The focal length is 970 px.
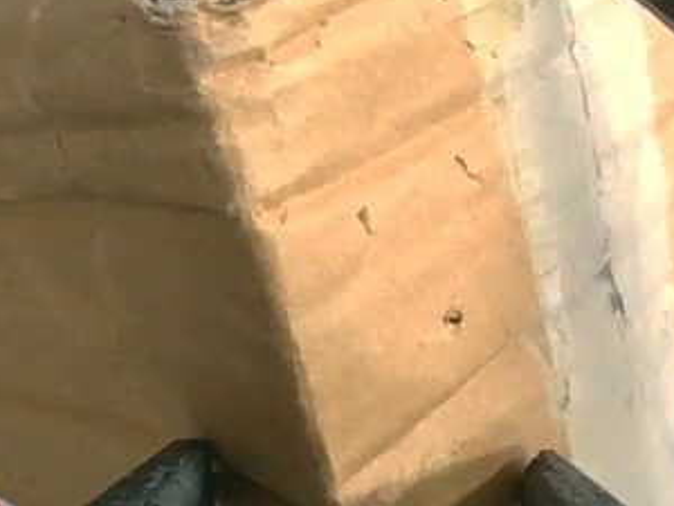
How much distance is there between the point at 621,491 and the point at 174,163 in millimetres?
102

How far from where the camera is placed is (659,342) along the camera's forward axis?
17.2 cm

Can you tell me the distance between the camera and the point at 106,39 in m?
0.112

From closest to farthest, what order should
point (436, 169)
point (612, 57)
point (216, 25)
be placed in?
point (216, 25)
point (436, 169)
point (612, 57)

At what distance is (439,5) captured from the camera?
4.86 inches

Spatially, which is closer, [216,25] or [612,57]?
[216,25]

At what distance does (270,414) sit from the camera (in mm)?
122

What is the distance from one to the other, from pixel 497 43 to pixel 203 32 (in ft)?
0.149

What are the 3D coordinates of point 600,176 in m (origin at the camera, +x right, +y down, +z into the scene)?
(0.041, -0.012, 0.152)

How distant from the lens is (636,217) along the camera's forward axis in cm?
16.2

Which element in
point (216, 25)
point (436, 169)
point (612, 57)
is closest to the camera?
point (216, 25)

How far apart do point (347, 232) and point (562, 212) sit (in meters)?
0.044

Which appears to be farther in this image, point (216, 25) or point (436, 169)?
point (436, 169)

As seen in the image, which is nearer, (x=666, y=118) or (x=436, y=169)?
(x=436, y=169)

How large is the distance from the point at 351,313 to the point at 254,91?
29 millimetres

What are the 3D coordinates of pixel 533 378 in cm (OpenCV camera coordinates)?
(3.0, 1.9, 14.4)

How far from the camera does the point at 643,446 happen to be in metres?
0.171

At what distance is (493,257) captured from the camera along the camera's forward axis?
135 mm

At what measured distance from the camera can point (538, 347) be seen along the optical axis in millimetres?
144

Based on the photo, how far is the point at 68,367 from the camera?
15.6 cm

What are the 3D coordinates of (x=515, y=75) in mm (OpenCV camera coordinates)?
(25, -24, 135)

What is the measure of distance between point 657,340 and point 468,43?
73 millimetres
